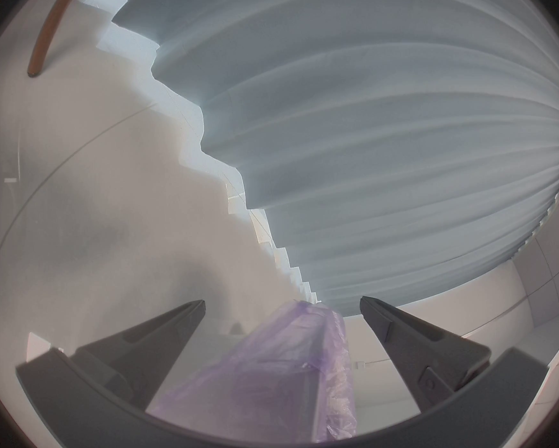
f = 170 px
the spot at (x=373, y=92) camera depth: 9 inches
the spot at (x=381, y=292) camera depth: 43 inches
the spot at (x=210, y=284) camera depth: 13 inches
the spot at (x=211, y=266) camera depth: 14 inches
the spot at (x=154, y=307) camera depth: 8 inches
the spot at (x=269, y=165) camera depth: 17 inches
